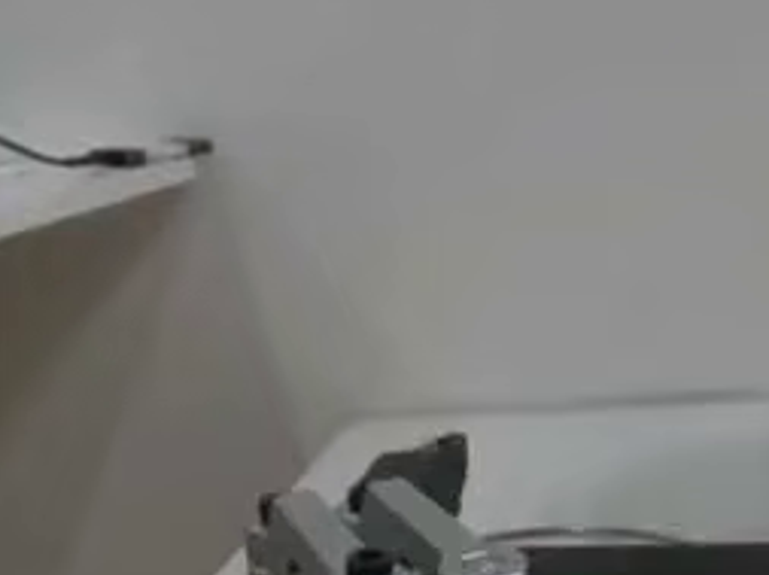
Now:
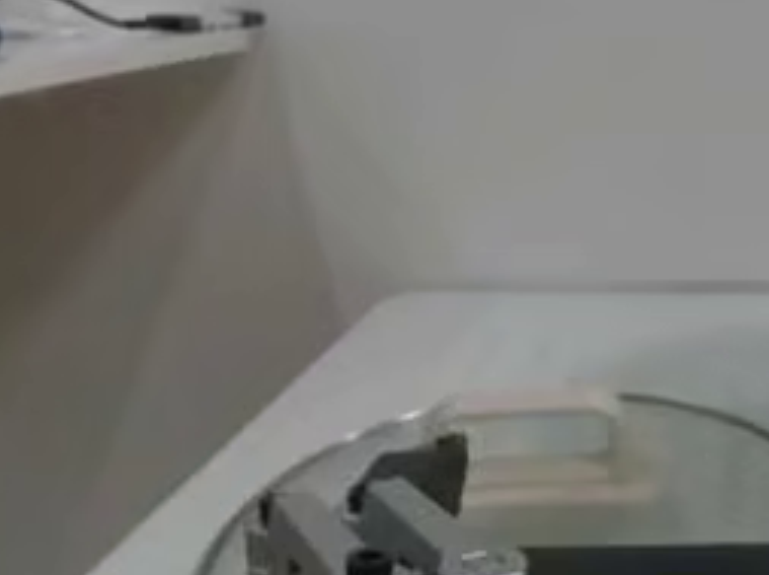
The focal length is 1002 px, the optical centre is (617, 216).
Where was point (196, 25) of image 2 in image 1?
[140, 159]
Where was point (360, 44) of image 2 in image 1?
[311, 168]
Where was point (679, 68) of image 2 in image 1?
[636, 179]
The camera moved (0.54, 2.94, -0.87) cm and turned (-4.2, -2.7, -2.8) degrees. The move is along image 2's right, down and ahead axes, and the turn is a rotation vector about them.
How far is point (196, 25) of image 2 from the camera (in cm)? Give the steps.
In image 1: (140, 159)
Lens distortion: small
Without the rotation = (140, 159) rotated by (4.2, 2.7, 2.8) degrees = (198, 65)
Shift in y = 65 - 25 = 40 px
Pixels from centre = 65 - 216 = -151 px
Depth = (focal length · move down - pixels from centre · move ahead) / shift = (1002 · 2.94 - (-151) · (-0.87)) / 40 = (2945.88 - 131.37) / 40 = 2814.51 / 40 = 70.4 cm
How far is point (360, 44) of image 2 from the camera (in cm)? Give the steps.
In image 1: (311, 168)
Lens distortion: small
Without the rotation = (311, 168) rotated by (4.2, 2.7, 2.8) degrees = (365, 81)
Shift in y = 81 - 44 = 37 px
Pixels from centre = 81 - 216 = -135 px
Depth = (focal length · move down - pixels from centre · move ahead) / shift = (1002 · 2.94 - (-135) · (-0.87)) / 37 = (2945.88 - 117.45) / 37 = 2828.43 / 37 = 76.4 cm
